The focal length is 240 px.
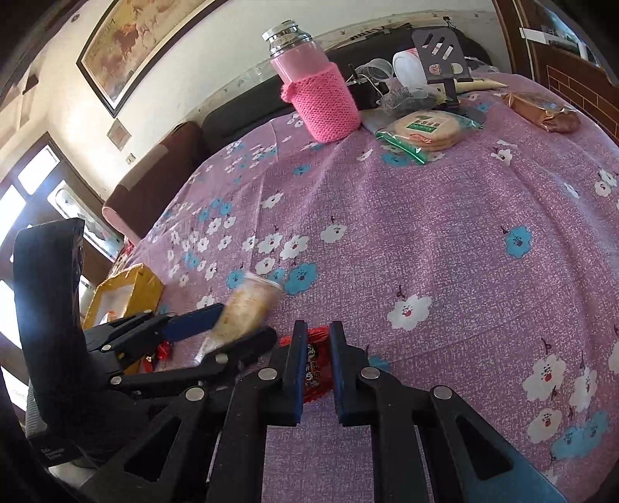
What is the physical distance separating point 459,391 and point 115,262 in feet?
10.128

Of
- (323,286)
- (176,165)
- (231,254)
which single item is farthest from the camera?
(176,165)

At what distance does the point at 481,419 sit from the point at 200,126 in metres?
2.053

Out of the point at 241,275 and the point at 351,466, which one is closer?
the point at 351,466

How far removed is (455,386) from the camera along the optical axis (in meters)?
0.091

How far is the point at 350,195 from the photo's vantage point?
20.5cm

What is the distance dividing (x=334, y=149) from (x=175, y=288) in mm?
267

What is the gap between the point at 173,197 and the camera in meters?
1.298

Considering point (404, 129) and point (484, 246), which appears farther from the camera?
point (404, 129)

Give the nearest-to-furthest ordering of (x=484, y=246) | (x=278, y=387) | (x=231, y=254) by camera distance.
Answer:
(x=278, y=387), (x=484, y=246), (x=231, y=254)

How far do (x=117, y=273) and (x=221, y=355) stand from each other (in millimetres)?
353

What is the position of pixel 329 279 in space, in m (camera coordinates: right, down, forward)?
(0.010, 0.009, 0.165)

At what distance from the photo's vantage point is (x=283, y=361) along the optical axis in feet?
0.290

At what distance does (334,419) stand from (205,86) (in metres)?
1.954

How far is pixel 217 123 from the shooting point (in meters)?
1.284

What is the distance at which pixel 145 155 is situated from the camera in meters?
1.142

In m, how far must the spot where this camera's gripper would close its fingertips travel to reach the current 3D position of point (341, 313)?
0.023

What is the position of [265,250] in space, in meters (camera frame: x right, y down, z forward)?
(-0.045, -0.014, 0.214)

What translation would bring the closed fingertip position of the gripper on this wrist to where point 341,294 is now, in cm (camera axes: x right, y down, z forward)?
(1.6, -1.8, 2.4)

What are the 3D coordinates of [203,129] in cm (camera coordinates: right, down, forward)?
(-78.6, -95.7, 133.3)

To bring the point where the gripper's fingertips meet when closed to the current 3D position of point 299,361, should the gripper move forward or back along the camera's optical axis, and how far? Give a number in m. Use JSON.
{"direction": "back", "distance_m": 0.041}

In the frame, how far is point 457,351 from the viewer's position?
101mm

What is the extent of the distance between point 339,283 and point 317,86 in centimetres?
24.1

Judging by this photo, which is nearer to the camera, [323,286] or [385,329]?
[385,329]

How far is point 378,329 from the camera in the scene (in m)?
0.129

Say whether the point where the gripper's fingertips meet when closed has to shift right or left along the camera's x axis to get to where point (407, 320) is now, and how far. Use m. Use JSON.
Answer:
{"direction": "right", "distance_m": 0.050}

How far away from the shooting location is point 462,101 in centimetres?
22.6
